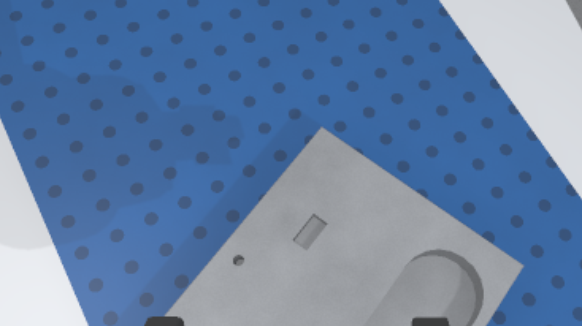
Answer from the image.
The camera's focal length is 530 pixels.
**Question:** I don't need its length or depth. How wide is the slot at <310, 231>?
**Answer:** about 0.3 in

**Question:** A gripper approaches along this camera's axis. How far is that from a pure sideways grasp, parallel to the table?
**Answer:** about 67 degrees

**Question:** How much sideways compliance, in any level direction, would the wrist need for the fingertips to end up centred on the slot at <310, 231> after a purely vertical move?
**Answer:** about 2.2 in

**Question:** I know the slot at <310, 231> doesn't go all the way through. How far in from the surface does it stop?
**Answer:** about 0.2 in

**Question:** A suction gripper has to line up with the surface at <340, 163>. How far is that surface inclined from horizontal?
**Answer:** about 0 degrees

